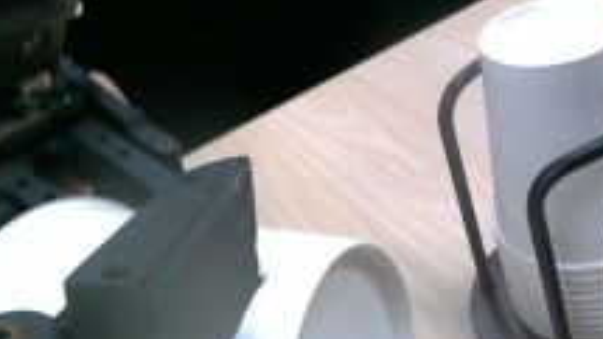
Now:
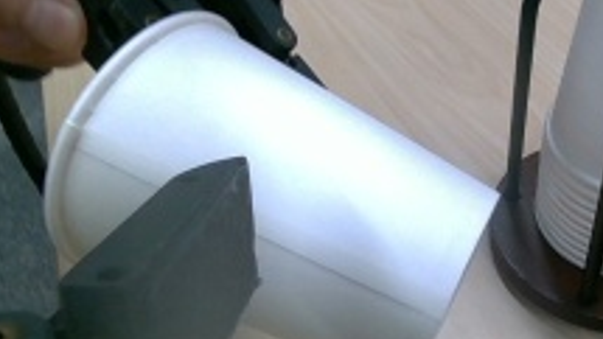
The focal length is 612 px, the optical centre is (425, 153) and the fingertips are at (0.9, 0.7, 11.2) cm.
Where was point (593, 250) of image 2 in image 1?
[556, 325]
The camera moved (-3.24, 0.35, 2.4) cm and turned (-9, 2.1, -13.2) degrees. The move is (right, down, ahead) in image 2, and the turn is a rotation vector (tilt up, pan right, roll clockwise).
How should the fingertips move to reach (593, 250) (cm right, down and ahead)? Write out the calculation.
In image 1: (556, 325)
Lens distortion: small
Corrected for the turn = (556, 325) rotated by (9, -2.1, 13.2) degrees = (499, 246)
Parallax in x = 499 − 593 = -94 px
Pixels from centre = 499 − 425 = 74 px
Depth = (focal length × move right − pixels from centre × move ahead) ÷ parallax = (612 × (-3.24) − 74 × 2.4) ÷ (-94) = (-1982.88 − 177.6) ÷ (-94) = -2160.48 ÷ (-94) = 23.0 cm
Right of the camera = (x − centre x) × depth ÷ focal length = (593 − 425) × 23.0 ÷ 612 = 6.3 cm
Down from the camera = (y − centre y) × depth ÷ focal length = (250 − 153) × 23.0 ÷ 612 = 3.6 cm
Offset = (right, down, depth) − fingertips = (6.3, 3.6, 23.0) − (0.9, 0.7, 11.2) = (5.4, 2.9, 11.8) cm
Between the fingers? no
